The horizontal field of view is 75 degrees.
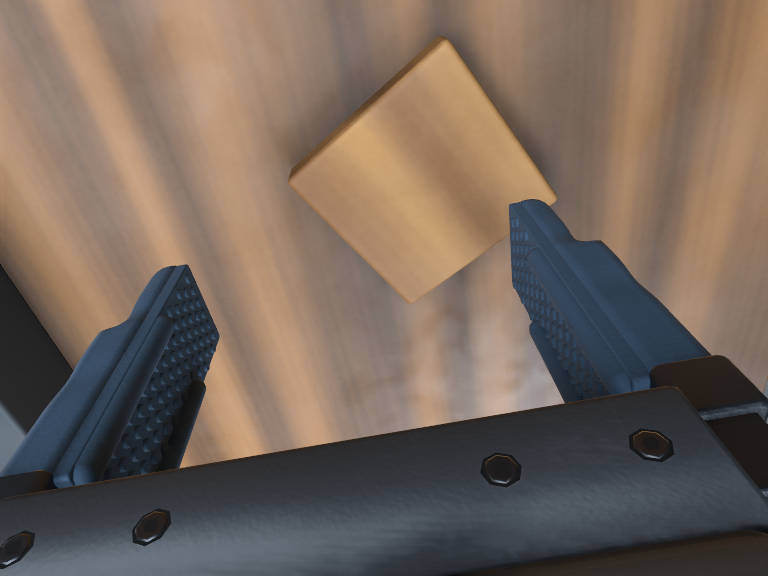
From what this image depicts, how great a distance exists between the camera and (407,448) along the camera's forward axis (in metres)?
0.064

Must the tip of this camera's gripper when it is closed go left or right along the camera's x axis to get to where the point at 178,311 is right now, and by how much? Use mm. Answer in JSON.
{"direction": "left", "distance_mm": 47}

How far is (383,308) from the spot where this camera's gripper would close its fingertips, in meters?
0.068

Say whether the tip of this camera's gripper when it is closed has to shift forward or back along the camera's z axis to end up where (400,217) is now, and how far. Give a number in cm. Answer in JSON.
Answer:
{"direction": "forward", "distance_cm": 2.8}

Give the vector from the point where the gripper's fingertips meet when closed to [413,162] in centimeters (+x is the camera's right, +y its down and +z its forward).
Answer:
(1.9, -3.8, 1.7)

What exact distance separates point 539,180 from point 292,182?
0.087 metres

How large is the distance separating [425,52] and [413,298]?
9.0 cm

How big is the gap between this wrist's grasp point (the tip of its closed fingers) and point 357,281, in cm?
5.8

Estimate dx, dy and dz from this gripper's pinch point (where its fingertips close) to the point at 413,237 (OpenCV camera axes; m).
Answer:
(0.020, -0.014, 0.033)

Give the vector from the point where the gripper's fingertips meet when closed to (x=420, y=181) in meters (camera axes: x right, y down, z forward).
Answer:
(0.021, -0.033, 0.021)

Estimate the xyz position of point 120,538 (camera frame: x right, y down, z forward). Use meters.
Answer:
(-0.032, 0.030, 0.061)

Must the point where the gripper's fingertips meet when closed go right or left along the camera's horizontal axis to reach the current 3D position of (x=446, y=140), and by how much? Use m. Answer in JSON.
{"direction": "right", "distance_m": 0.030}

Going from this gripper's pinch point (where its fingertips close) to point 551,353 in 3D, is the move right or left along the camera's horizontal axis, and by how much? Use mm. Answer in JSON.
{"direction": "right", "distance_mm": 49}

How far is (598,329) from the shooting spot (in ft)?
0.303

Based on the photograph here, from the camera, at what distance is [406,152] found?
16.9cm

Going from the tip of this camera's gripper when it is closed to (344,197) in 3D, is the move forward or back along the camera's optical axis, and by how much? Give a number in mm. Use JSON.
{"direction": "forward", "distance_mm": 23}

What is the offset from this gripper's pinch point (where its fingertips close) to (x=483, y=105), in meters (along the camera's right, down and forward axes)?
(0.041, -0.055, 0.009)

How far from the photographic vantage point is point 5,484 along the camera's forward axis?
0.083m

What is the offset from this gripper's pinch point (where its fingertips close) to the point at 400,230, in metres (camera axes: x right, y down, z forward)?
(0.015, -0.017, 0.031)

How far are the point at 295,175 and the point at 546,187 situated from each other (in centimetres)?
8.9
